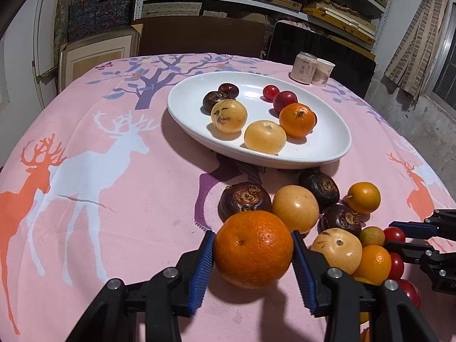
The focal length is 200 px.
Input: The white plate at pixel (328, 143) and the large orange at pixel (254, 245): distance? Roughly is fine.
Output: In the real scene, the white plate at pixel (328, 143) and the large orange at pixel (254, 245) are separated by 0.21 m, point to point.
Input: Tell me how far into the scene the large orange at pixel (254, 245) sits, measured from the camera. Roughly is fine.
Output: The large orange at pixel (254, 245) appears at a camera distance of 0.10 m.
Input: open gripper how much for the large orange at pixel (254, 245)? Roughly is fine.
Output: The large orange at pixel (254, 245) measures 0.04 m across.
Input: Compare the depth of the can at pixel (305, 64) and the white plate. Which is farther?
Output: Depth comparison of the can at pixel (305, 64) and the white plate: the farther is the can.
